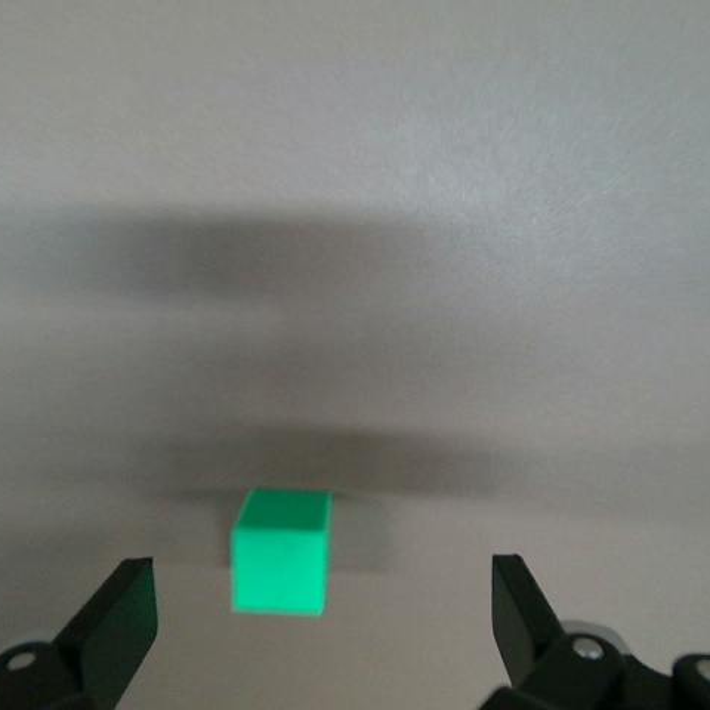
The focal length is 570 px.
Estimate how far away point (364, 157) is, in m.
0.205
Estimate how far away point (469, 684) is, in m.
0.261
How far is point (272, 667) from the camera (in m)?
0.261
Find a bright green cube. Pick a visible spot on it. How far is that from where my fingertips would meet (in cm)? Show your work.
Where the fingertips would meet: at (324, 565), depth ≈ 16.4 cm
Bright green cube: at (284, 525), depth ≈ 21.4 cm
Ahead = object depth - fingertip depth = 21.4 - 16.4 = 5.0 cm
Right of the fingertips ≈ -1.8 cm
Down from the fingertips ≈ 0.3 cm
Straight-line distance = √(ahead² + right² + down²) = √(5.0² + (-1.8)² + 0.3²) = 5.3 cm
